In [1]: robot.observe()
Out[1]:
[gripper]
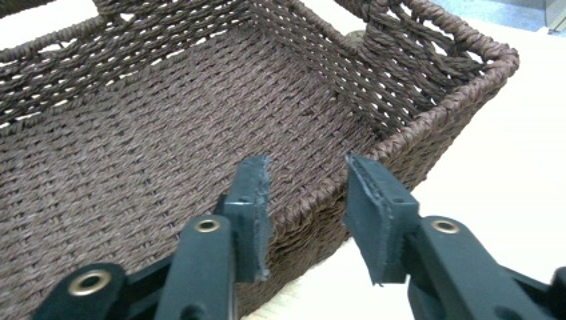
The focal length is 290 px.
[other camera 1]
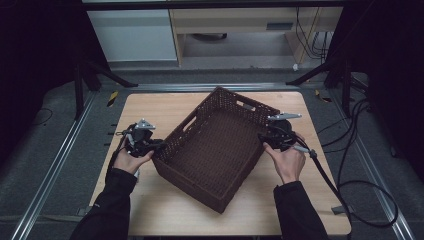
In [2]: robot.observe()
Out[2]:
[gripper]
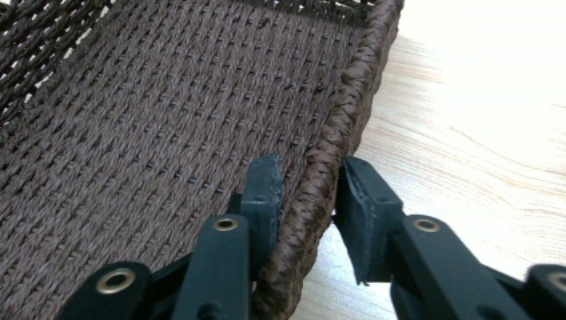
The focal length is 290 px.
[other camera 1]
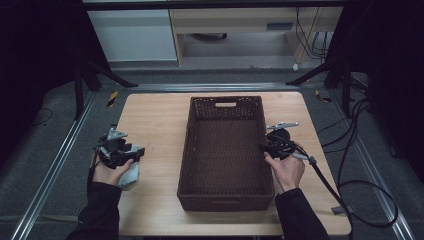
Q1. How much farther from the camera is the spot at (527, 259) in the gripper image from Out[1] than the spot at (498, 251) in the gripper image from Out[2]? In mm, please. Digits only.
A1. 31

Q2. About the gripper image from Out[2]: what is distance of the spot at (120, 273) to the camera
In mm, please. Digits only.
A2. 59

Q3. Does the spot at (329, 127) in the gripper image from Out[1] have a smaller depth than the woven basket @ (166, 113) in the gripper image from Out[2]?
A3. no

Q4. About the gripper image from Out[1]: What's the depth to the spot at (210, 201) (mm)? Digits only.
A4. 220

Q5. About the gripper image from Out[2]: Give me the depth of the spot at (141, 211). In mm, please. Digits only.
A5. 187

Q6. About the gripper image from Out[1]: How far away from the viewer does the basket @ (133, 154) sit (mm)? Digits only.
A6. 242

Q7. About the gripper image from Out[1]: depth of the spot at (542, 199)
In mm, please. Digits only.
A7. 229

